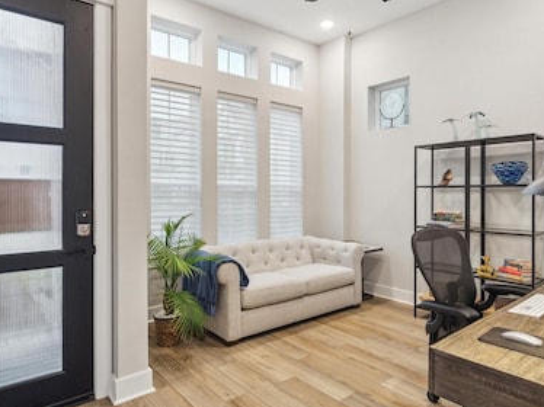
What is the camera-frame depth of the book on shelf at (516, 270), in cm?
342.8
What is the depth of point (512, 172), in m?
3.453
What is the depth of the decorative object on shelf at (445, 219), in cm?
396.9
